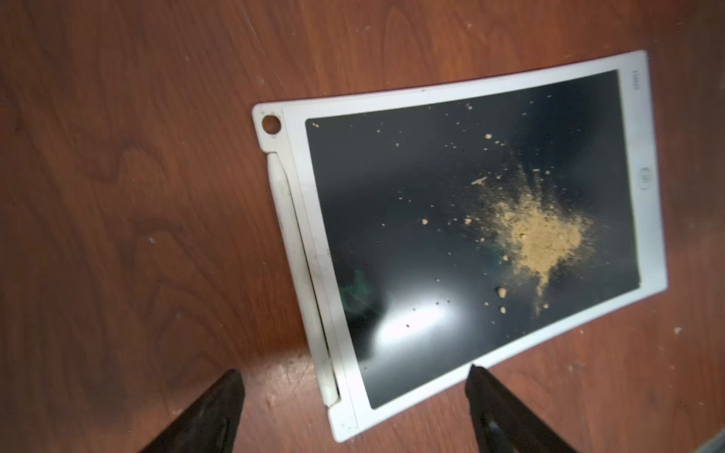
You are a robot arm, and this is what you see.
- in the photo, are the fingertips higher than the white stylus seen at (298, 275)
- No.
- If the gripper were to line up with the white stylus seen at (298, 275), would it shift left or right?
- Left.
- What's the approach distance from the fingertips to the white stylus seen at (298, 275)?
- 4.0 centimetres.
